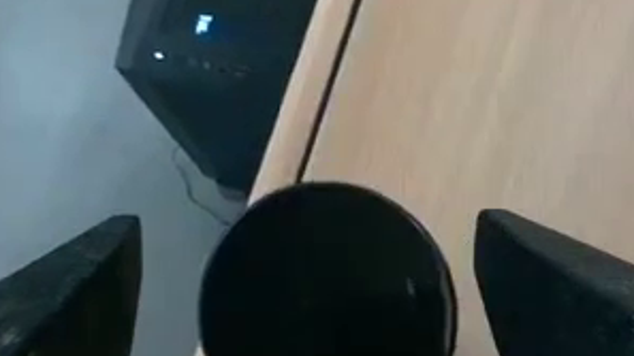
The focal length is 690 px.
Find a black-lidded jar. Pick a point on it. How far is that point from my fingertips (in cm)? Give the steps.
Where the fingertips would meet: pixel (314, 241), depth ≈ 11.0 cm
Black-lidded jar: pixel (325, 312), depth ≈ 11.5 cm
Forward = object depth - fingertip depth = 11.5 - 11.0 = 0.5 cm
Right of the fingertips ≈ 0.2 cm
Down from the fingertips ≈ 1.3 cm
Distance = √(forward² + right² + down²) = √(0.5² + 0.2² + 1.3²) = 1.4 cm
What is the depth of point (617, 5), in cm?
24.0
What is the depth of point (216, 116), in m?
0.82
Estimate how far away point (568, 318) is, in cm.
8.4
